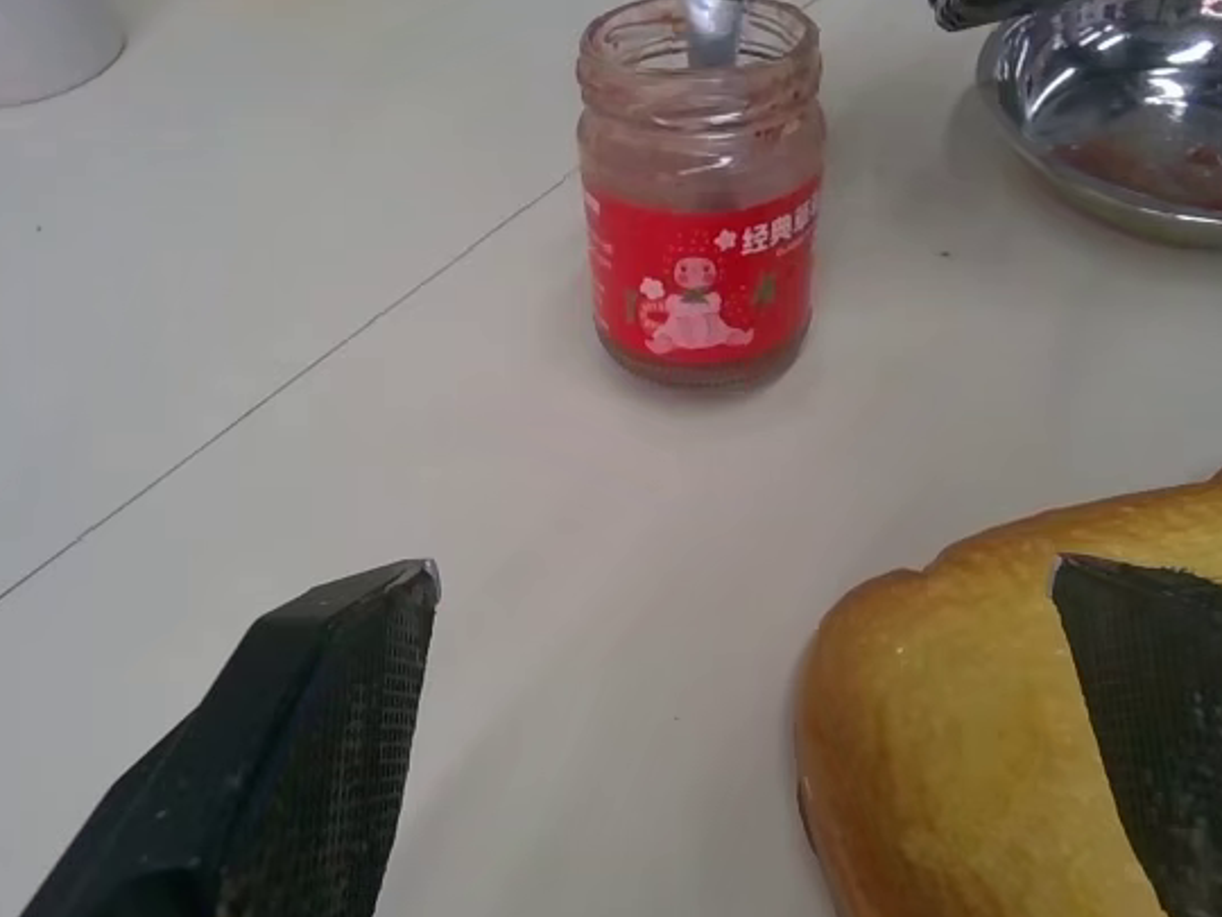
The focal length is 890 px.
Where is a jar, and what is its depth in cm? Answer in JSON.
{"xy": [700, 157], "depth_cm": 17.5}
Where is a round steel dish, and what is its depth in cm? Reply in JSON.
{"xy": [1218, 112], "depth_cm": 29.3}
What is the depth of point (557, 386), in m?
0.24
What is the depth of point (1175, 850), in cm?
7.8
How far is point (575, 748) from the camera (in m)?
0.18
